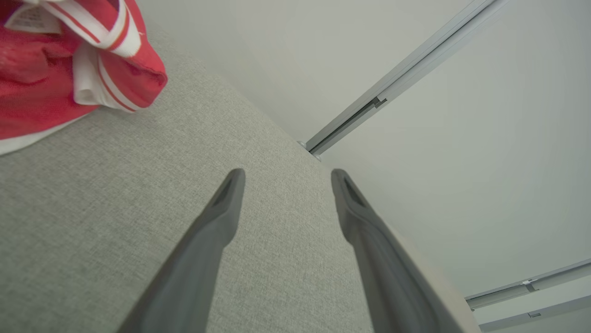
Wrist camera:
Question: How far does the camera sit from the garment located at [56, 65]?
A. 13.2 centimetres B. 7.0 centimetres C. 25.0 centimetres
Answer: A. 13.2 centimetres

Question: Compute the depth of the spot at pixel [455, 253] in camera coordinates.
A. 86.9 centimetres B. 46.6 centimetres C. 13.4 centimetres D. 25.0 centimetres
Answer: A. 86.9 centimetres

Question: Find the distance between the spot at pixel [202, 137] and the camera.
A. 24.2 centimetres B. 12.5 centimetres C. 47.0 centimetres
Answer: A. 24.2 centimetres

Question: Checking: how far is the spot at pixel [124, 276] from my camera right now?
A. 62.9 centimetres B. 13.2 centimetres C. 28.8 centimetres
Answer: B. 13.2 centimetres

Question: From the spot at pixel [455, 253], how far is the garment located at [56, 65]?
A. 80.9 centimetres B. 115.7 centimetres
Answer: B. 115.7 centimetres

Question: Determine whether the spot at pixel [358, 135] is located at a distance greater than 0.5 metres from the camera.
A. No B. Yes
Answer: B. Yes

